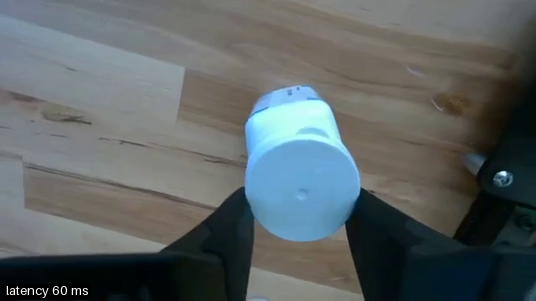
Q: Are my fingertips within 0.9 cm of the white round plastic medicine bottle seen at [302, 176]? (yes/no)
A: No
